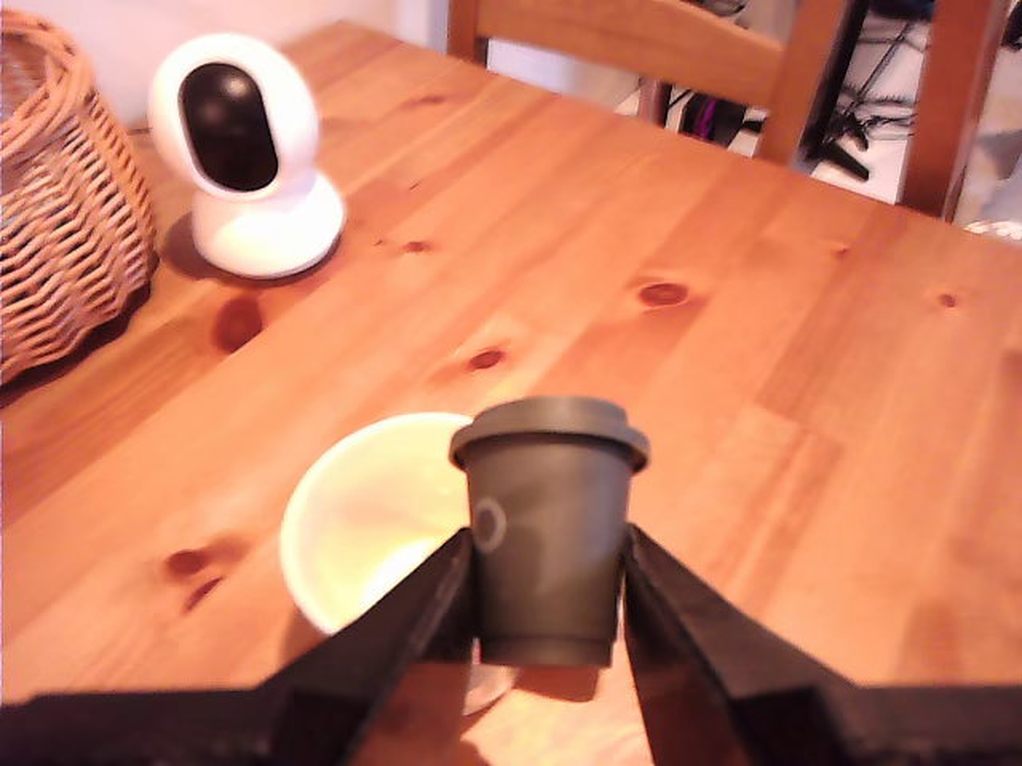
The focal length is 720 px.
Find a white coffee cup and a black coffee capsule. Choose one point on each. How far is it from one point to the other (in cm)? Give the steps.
White coffee cup: at (364, 524), depth ≈ 26.0 cm
Black coffee capsule: at (546, 517), depth ≈ 11.2 cm
Gap in the image plane ≈ 6.5 cm
Depth gap = 26.0 - 11.2 = 14.8 cm
Straight-line distance = √(gap in the image plane² + depth gap²) = √(6.5² + 14.8²) = 16.2 cm
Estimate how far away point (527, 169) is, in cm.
48.5
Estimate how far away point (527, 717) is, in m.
0.260
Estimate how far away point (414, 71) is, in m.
0.575
